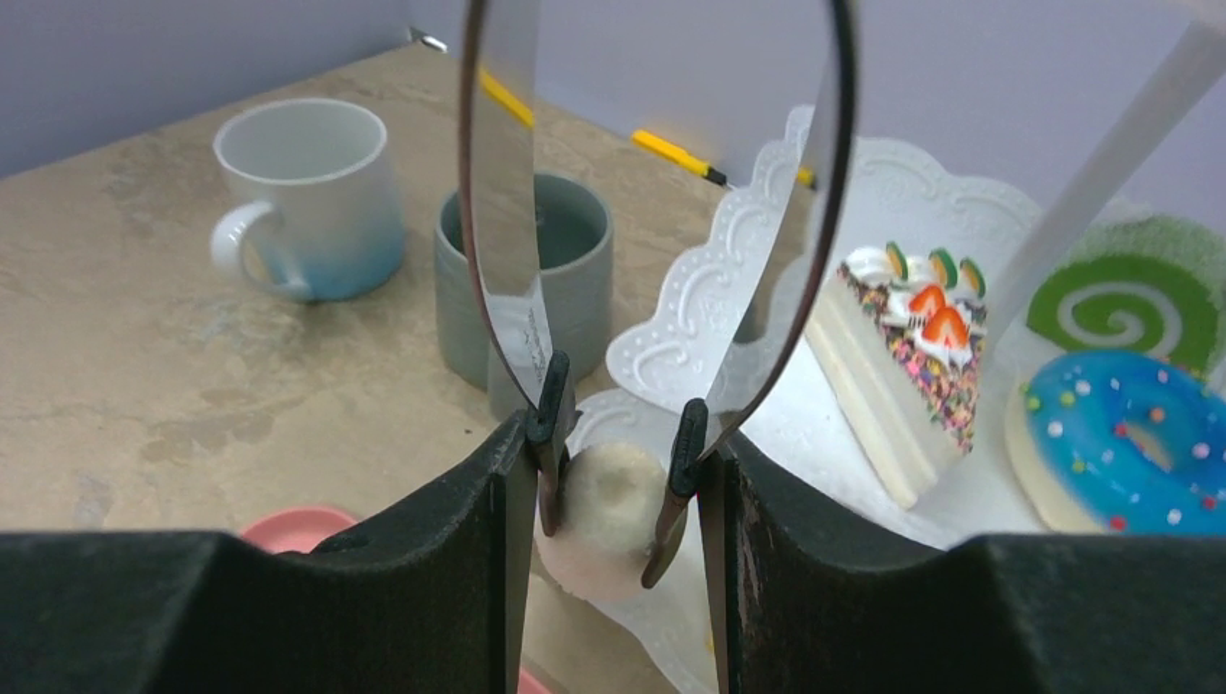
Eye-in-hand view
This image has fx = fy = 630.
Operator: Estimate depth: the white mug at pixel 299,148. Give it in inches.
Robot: The depth is 14.8 in.
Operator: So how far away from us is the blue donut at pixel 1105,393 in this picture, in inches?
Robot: Close to 6.8 in.
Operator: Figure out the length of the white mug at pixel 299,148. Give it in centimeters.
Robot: Roughly 11.8 cm.
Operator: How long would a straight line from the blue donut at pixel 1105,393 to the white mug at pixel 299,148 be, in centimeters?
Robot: Approximately 41.1 cm.
